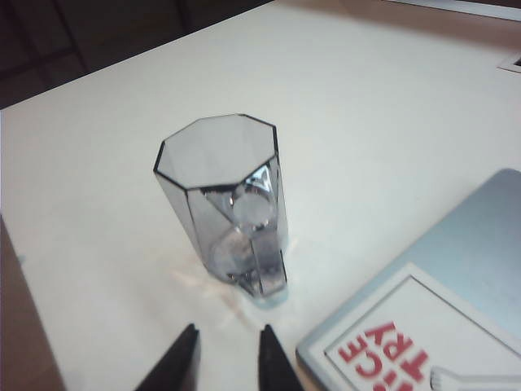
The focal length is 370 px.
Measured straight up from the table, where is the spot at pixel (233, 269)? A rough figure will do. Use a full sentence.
Relative to the table, the height of the spot at pixel (233, 269) is 0.03 m.
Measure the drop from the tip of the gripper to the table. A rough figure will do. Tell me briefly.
The fingertips are 0.14 m off the table.
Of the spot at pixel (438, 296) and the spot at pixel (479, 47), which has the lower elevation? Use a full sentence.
Of the spot at pixel (438, 296) and the spot at pixel (479, 47), the spot at pixel (479, 47) is lower.
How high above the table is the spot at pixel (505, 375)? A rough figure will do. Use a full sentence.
Measured up from the table, the spot at pixel (505, 375) is at 0.02 m.
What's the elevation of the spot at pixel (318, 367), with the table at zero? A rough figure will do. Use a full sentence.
Relative to the table, the height of the spot at pixel (318, 367) is 0.02 m.
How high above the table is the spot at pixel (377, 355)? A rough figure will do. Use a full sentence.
Measured up from the table, the spot at pixel (377, 355) is at 0.02 m.
